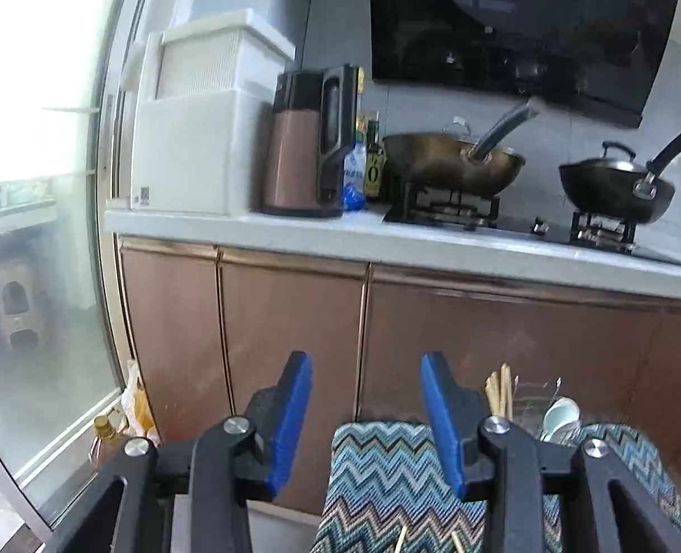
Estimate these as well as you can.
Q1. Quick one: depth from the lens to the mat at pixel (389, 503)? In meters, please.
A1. 0.406 meters.

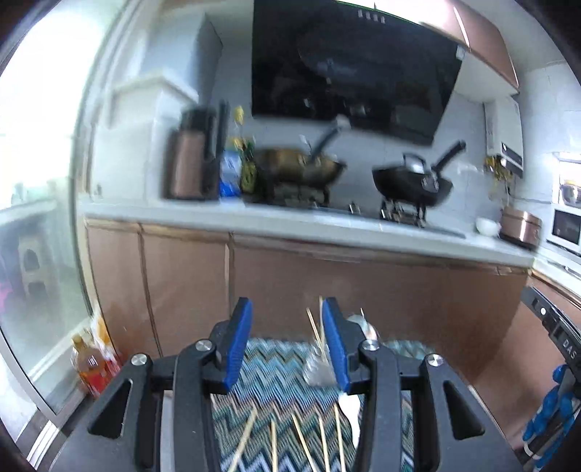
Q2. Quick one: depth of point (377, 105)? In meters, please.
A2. 0.795 meters.

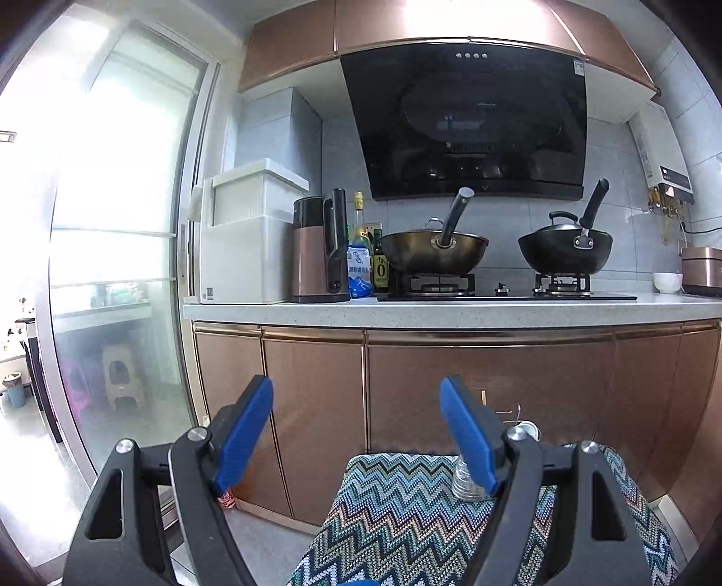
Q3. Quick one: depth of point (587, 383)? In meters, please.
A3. 0.434 meters.

